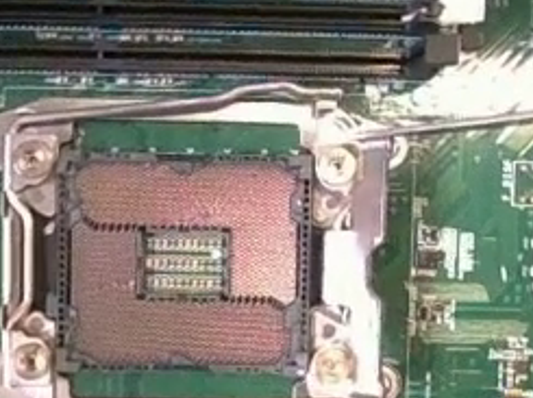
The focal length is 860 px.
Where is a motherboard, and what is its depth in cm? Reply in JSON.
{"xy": [11, 227], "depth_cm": 19.8}
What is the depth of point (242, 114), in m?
0.199
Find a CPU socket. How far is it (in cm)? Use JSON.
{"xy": [190, 240], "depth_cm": 19.9}
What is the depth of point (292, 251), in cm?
19.9
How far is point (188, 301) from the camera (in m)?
0.200
